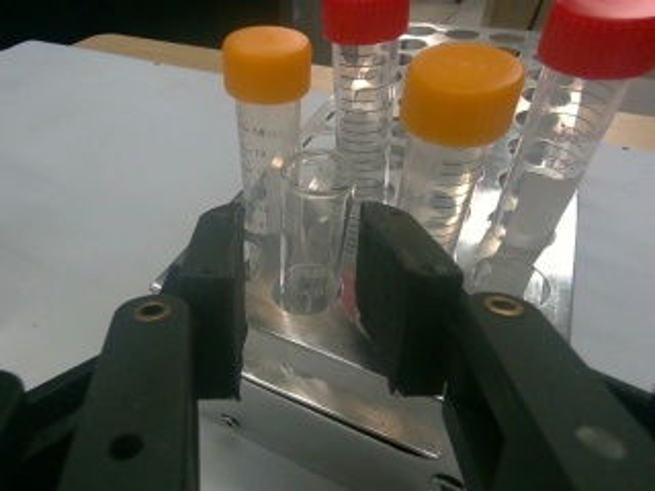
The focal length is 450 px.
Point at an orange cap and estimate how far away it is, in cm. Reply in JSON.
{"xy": [265, 50], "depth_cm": 9.8}
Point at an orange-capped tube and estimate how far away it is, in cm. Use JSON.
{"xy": [463, 76], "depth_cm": 7.9}
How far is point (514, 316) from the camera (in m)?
0.069
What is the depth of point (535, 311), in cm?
6.9
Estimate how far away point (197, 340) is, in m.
0.078
